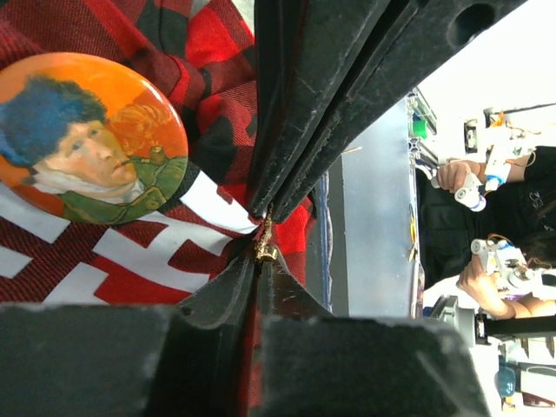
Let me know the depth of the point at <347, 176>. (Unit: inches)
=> roughly 16.4 inches
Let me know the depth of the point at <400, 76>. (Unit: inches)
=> roughly 3.0 inches
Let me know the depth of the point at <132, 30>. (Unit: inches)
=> roughly 5.7 inches
